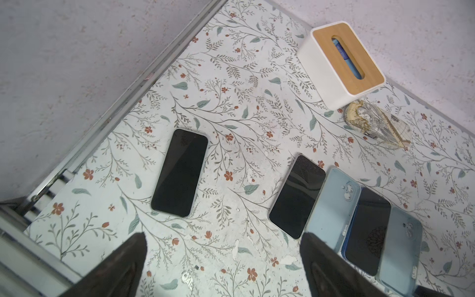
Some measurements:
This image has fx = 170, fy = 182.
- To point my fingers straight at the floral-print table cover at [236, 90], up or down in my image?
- Up.
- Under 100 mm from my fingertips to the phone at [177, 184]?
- No.
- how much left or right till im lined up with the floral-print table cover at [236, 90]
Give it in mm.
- 24 mm right.
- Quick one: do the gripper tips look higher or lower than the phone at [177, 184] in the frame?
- Lower.
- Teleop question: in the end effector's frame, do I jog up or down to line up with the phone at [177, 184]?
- Down.
